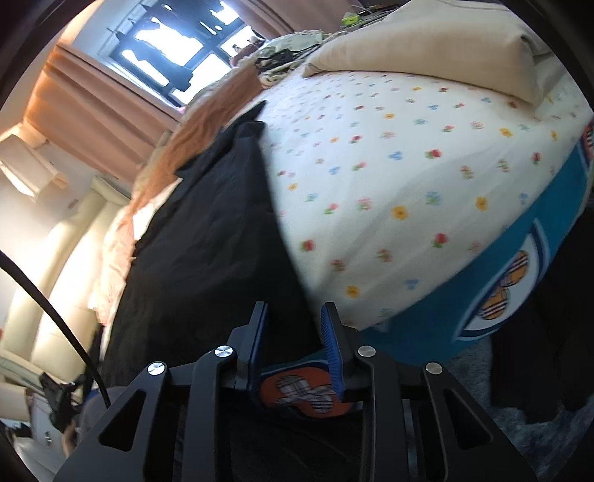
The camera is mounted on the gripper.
the spot at pixel [434, 195] observed depth ... 4.1 inches
the spot at pixel [438, 289] distance from lens ... 4.0 inches
the spot at pixel [433, 273] to the spot at pixel [434, 195] straight line ... 1.6 inches
the spot at pixel [122, 120] distance to camera ... 48.2 inches
camera-to-spot at pixel [338, 367] distance ... 2.7 inches
the spot at pixel [433, 273]/the spot at pixel [255, 68] farther from lens ... The spot at pixel [255, 68]
range the spot at pixel [404, 266] to the spot at pixel [122, 120] ... 82.4 inches
the spot at pixel [404, 266] depth (from camera) ... 4.4 inches
